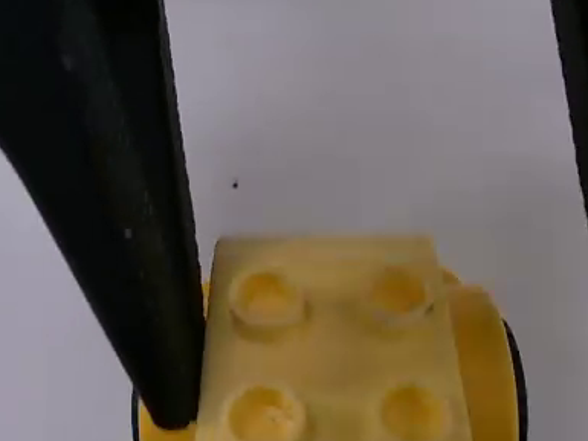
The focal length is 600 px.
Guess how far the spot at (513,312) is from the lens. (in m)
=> 0.123 m
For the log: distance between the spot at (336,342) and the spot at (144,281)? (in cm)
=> 2.7 cm
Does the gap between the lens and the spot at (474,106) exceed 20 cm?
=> no
